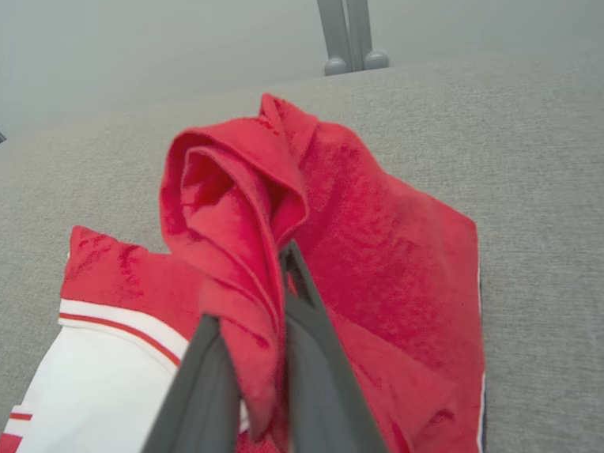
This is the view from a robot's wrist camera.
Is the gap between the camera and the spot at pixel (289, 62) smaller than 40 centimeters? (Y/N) N
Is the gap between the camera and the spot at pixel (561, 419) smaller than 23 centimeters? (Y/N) Y
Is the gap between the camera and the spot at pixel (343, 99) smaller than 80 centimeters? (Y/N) Y
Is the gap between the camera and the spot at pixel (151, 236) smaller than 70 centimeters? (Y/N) Y
